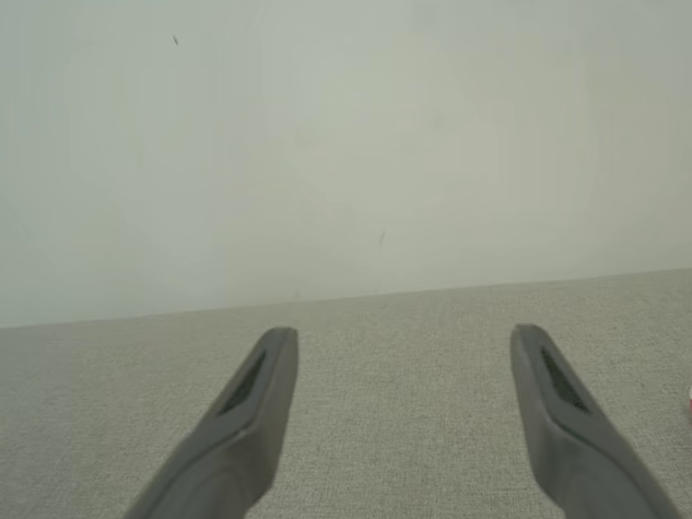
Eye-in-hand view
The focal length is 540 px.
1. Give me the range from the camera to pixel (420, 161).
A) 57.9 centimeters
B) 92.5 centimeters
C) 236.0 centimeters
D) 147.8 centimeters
A)
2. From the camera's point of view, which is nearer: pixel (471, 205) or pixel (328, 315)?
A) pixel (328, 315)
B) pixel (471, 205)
A)
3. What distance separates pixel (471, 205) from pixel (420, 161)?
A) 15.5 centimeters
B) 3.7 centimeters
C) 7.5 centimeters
C)
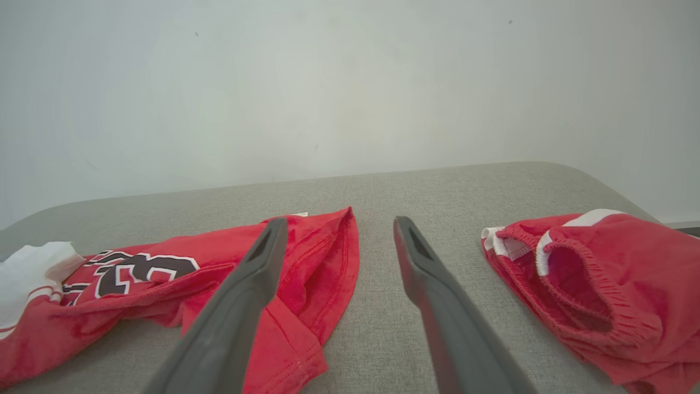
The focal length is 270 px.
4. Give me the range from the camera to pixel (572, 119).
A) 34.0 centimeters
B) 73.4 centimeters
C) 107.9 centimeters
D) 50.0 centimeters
D)
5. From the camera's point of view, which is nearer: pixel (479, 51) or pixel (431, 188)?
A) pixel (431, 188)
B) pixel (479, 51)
A)
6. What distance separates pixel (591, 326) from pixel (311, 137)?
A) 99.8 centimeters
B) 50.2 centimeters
B)
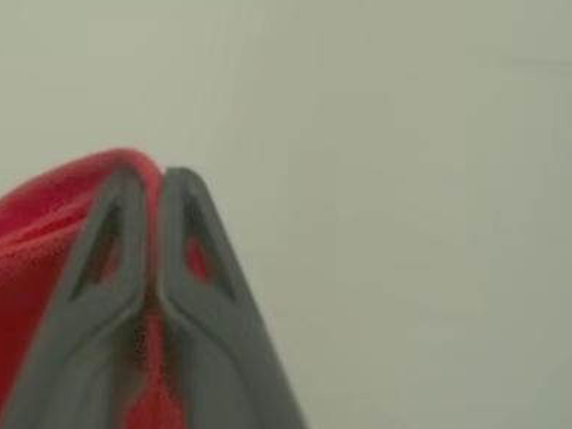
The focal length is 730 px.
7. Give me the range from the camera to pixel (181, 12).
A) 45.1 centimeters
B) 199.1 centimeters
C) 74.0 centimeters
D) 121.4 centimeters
A)
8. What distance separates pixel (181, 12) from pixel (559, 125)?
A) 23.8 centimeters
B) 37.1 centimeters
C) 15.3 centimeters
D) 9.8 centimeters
A)
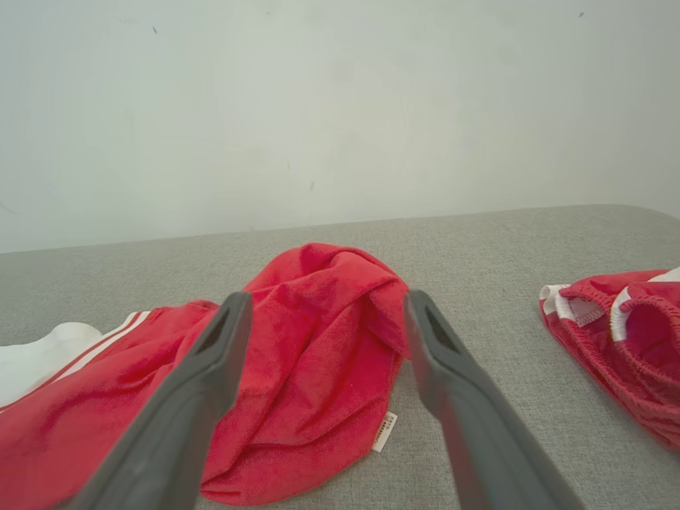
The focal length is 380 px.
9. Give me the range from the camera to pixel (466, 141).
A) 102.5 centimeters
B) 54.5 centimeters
B)
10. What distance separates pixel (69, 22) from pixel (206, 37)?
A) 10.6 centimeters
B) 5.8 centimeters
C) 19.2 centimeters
C)
